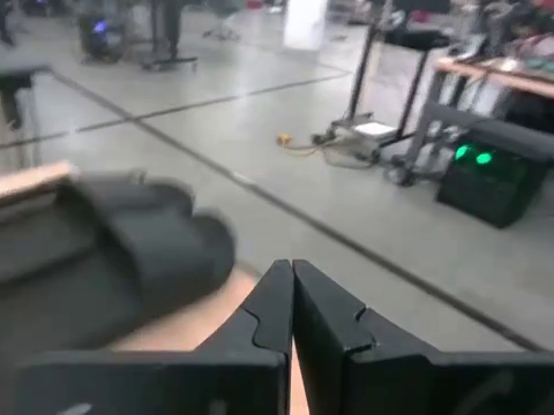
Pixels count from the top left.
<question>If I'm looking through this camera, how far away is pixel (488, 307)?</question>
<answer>Estimated at 1.821m.</answer>
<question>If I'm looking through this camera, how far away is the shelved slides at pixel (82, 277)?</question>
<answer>Estimated at 0.329m.</answer>
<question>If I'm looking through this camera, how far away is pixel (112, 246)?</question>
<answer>Estimated at 0.356m.</answer>
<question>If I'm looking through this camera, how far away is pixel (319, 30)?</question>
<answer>Estimated at 5.188m.</answer>
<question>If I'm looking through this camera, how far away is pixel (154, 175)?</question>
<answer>Estimated at 2.510m.</answer>
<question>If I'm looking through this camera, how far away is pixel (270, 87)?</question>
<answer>Estimated at 4.487m.</answer>
